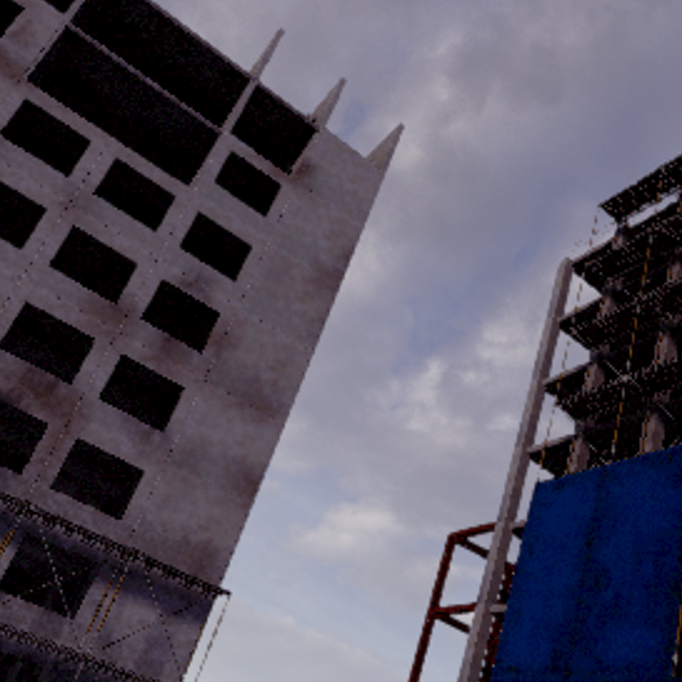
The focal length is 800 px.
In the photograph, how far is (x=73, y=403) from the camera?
31.8 meters

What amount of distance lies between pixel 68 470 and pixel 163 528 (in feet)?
24.9

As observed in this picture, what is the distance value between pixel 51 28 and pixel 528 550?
97.8 ft

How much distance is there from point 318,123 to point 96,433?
2112cm

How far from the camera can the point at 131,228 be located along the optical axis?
35671 millimetres

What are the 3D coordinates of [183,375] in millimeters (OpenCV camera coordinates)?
(-6510, 1714, 34476)

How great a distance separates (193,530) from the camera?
32281 mm

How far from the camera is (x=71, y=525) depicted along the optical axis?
2843cm

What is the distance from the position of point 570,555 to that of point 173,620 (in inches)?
607

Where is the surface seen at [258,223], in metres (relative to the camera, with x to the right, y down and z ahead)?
(-3.71, -5.26, 39.11)

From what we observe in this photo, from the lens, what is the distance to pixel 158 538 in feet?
103

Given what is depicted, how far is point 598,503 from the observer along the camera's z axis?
28.1m

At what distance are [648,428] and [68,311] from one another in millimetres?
23486

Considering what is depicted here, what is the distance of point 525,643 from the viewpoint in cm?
2723

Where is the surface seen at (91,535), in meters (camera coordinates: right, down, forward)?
(-8.79, 7.12, 28.64)

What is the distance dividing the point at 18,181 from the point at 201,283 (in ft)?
26.4

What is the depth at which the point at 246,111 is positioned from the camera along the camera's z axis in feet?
144

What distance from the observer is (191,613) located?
31.1m
